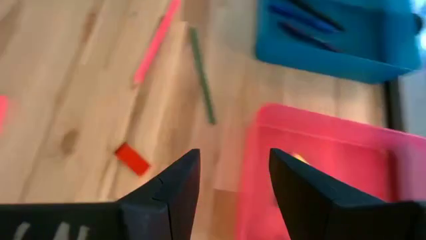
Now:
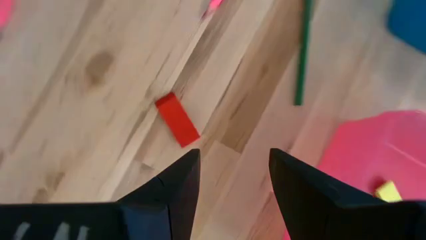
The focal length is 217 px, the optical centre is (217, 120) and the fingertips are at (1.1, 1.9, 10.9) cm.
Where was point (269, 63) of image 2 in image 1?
[187, 101]
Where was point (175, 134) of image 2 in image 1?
[133, 169]
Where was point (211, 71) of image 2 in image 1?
[147, 120]
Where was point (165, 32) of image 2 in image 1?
[110, 105]
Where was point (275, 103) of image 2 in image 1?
[197, 128]
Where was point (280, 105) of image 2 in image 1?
[201, 129]
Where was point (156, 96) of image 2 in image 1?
[115, 147]
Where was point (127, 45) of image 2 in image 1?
[85, 122]
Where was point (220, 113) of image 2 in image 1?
[161, 146]
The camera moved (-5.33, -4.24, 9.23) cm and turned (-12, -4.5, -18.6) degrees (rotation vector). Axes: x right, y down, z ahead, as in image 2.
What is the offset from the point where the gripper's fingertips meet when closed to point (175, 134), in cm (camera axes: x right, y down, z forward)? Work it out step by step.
In image 1: (133, 169)
Lens distortion: small
Without the rotation = (133, 169) rotated by (12, 4.5, 18.6) degrees = (149, 98)
Shift in y = 98 - 134 = -36 px
Pixels from centre = 98 - 120 = -22 px
Depth = (focal length · move down - pixels from centre · move ahead) / shift = (217 · (-4.24) - (-22) · 9.23) / (-36) = (-920.08 - (-203.06)) / (-36) = -717.02 / (-36) = 19.9 cm
Right of the camera = (x - centre x) · depth / focal length = (175 - 217) · 19.9 / 217 = -3.9 cm
Down from the camera = (y - centre y) · depth / focal length = (134 - 120) · 19.9 / 217 = 1.3 cm
From the fingertips = (right, down, depth) - fingertips = (-3.9, 1.3, 19.9) - (1.1, 1.9, 10.9) = (-5.0, -0.6, 9.0) cm
Between the fingers? no
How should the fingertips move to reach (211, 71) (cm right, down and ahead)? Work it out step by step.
In image 1: (147, 120)
Lens distortion: small
Without the rotation = (147, 120) rotated by (12, 4.5, 18.6) degrees = (174, 55)
Shift in x = 174 - 211 = -37 px
Pixels from centre = 174 - 217 = -43 px
Depth = (focal length · move right - pixels from centre · move ahead) / shift = (217 · (-5.33) - (-43) · 9.23) / (-37) = (-1156.61 - (-396.89)) / (-37) = -759.72 / (-37) = 20.5 cm
Right of the camera ≈ -0.6 cm
Down from the camera ≈ -4.8 cm
From the fingertips = (right, down, depth) - fingertips = (-0.6, -4.8, 20.5) - (1.1, 1.9, 10.9) = (-1.7, -6.7, 9.6) cm
Between the fingers? no
